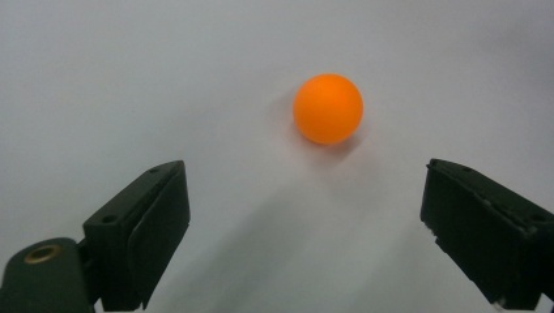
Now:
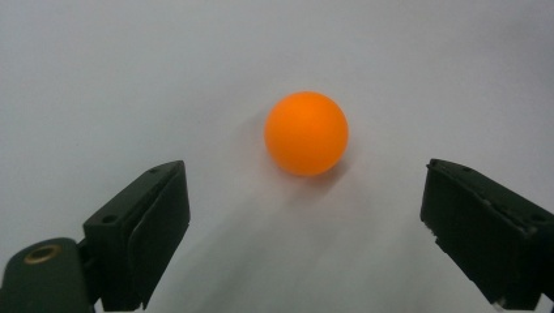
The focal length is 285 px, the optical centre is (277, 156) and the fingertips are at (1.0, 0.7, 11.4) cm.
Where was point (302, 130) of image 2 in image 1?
[327, 103]
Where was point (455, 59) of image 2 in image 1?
[456, 59]
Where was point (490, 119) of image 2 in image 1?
[486, 113]
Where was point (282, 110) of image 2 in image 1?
[310, 87]
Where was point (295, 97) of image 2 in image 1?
[321, 77]
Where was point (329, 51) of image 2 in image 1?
[344, 47]
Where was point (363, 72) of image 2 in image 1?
[374, 66]
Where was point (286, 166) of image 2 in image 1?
[310, 135]
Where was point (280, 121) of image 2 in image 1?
[307, 97]
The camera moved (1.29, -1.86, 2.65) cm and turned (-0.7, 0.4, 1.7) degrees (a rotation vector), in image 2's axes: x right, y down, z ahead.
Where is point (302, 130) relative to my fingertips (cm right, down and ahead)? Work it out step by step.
Match in image 1: (327, 103)
Lens distortion: small
Corrected for the turn = (327, 103) rotated by (0.7, -0.4, -1.7) degrees = (323, 98)
Parallax in y = 98 - 130 = -32 px
Pixels from centre = 98 - 156 = -58 px
Depth = (focal length * move down - pixels from centre * move ahead) / parallax = (285 * (-1.86) - (-58) * 2.65) / (-32) = (-530.1 - (-153.7)) / (-32) = -376.4 / (-32) = 11.8 cm
Right of the camera = (x - centre x) * depth / focal length = (302 - 277) * 11.8 / 285 = 1.0 cm
Down from the camera = (y - centre y) * depth / focal length = (130 - 156) * 11.8 / 285 = -1.1 cm
From the fingertips = (right, down, depth) - fingertips = (1.0, -1.1, 11.8) - (1.0, 0.7, 11.4) = (0.0, -1.8, 0.4) cm
Would the fingertips close on that exact spot? maybe
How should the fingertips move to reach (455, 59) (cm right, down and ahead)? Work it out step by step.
Match in image 1: (456, 59)
Lens distortion: small
Corrected for the turn = (456, 59) rotated by (0.7, -0.4, -1.7) degrees = (451, 50)
Parallax in y = 50 - 59 = -9 px, too small to triangulate
Depth ~ 20.6 cm
Right of the camera ~ 13.0 cm
Down from the camera ~ -7.1 cm
From the fingertips = (right, down, depth) - fingertips = (13.0, -7.1, 20.6) - (1.0, 0.7, 11.4) = (12.0, -7.8, 9.2) cm
Would the fingertips close on that exact spot? no
